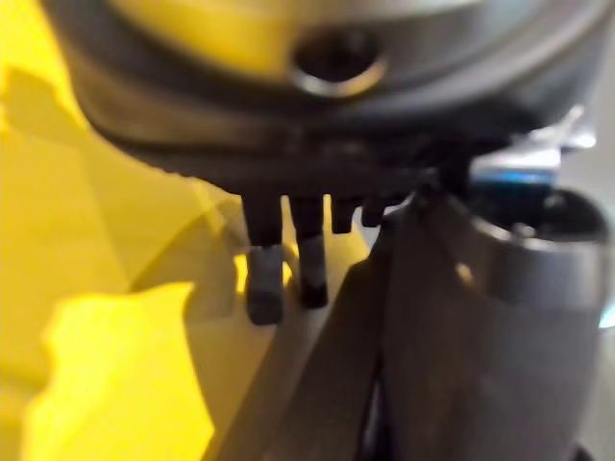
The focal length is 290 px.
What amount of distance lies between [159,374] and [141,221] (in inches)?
1.96

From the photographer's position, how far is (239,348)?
9.7cm

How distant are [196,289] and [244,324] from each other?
21 mm

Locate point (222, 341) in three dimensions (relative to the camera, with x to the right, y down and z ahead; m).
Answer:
(-0.032, 0.031, 0.094)

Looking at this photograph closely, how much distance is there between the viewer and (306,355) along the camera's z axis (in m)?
0.116

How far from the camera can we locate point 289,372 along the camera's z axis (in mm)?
106

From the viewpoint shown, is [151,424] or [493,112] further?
[151,424]

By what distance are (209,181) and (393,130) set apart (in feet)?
0.142

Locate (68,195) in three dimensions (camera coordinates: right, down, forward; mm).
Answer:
(-71, -14, 81)

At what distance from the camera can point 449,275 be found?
47 mm

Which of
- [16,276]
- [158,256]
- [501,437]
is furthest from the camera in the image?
[158,256]

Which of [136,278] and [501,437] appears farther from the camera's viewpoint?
[136,278]

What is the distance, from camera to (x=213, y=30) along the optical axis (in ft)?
0.130

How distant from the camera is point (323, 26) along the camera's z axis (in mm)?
39

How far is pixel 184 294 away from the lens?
0.093 meters

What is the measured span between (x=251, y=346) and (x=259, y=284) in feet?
0.070

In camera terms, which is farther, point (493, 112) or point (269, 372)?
point (269, 372)

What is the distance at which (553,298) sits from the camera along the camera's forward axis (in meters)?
0.039

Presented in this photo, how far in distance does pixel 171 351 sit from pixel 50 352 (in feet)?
0.085

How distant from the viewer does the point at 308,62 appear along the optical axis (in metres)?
0.043

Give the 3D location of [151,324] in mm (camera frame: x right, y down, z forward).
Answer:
(-48, 22, 81)

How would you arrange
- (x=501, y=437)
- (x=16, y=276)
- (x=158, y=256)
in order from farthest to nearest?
(x=158, y=256)
(x=16, y=276)
(x=501, y=437)

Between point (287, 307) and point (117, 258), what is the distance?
6.3cm
